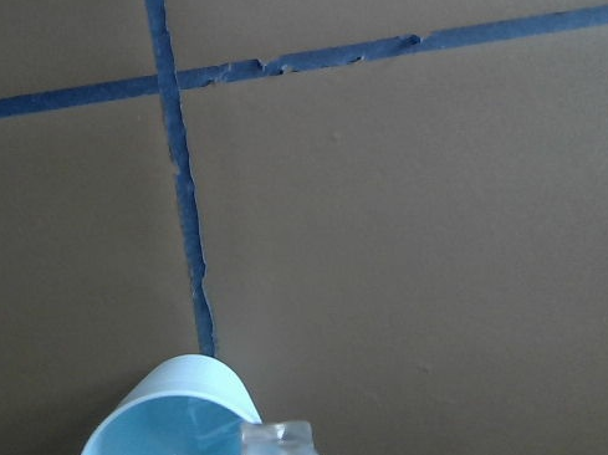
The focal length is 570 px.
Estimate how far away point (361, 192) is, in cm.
29.4
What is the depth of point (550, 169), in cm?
29.5
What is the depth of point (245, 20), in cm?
29.4
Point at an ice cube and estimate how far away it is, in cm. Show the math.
Pixel: (276, 445)
Opposite edges: (240, 452), (316, 452)
Apparent size = 316 - 240 = 76 px
True size ≈ 1.9 cm
Depth = focal length × true size / apparent size = 570 × 1.9 / 76 = 14.2 cm
